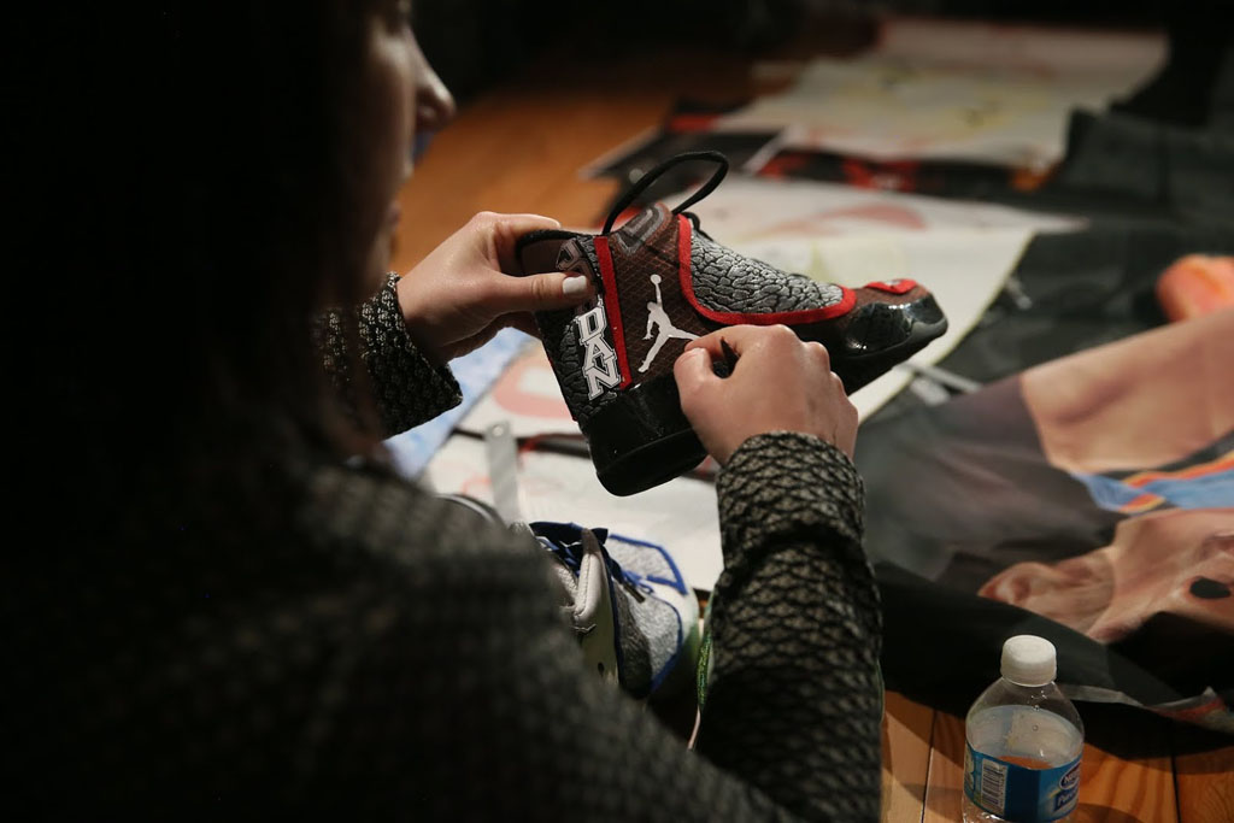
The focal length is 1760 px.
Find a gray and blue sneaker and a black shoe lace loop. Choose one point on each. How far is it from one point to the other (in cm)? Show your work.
Gray and blue sneaker: at (626, 607), depth ~ 116.9 cm
Black shoe lace loop: at (662, 170), depth ~ 114.7 cm
Offset across the image ~ 28.9 cm
Depth offset = 116.9 - 114.7 = 2.2 cm
Straight-line distance = sqrt(offset across the image**2 + depth offset**2) = sqrt(28.9**2 + 2.2**2) = 29.0 cm
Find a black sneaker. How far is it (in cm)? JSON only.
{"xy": [687, 307], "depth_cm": 113.9}
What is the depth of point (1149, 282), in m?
1.647
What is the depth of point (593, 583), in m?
1.106
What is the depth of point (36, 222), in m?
0.801
